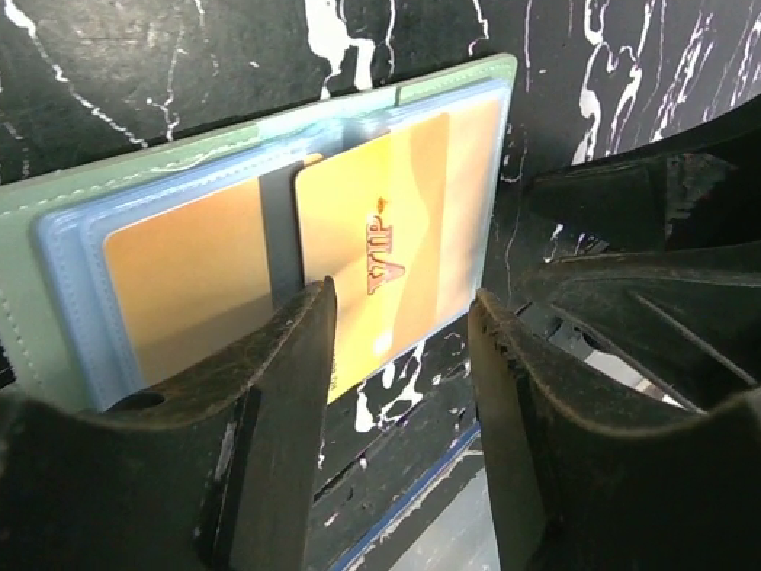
Determine whether the gold credit card marked VIP at (388, 237) is within 0.7 inches of the end-effector fingertips. Answer yes or no. No.
